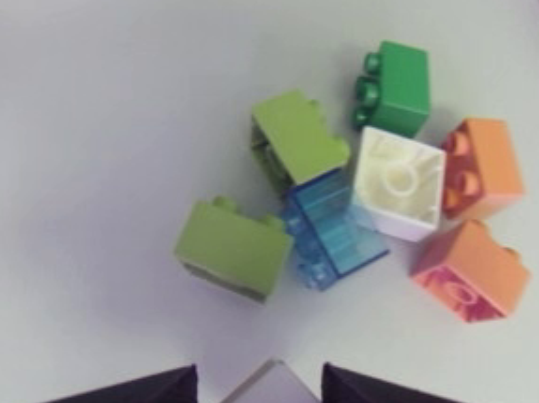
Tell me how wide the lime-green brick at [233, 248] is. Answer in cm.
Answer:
~2.1 cm
